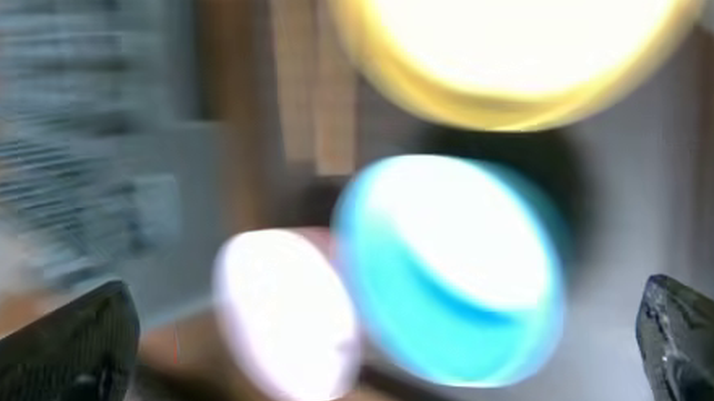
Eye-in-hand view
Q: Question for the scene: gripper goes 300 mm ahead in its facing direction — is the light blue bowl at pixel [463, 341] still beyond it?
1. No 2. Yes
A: 1
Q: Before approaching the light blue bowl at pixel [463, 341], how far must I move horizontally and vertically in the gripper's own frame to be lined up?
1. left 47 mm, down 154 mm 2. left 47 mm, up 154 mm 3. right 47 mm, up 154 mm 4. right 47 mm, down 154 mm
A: 4
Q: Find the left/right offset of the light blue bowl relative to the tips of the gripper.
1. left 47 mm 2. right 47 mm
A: 2
